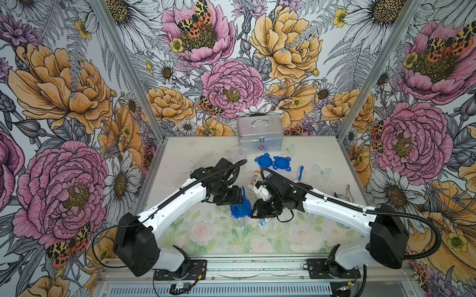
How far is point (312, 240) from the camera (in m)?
0.829
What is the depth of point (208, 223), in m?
0.876
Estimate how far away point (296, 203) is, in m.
0.579
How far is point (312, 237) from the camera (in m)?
0.839
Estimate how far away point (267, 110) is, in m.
1.125
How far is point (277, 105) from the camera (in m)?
1.092
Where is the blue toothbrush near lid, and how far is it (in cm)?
(301, 168), 107.4 cm
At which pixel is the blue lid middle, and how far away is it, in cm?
(280, 162), 110.1 cm
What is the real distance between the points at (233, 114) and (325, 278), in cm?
91.6
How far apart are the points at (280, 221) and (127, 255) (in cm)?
46.5
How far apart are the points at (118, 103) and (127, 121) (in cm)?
10.0
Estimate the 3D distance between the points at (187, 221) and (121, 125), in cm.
54.4
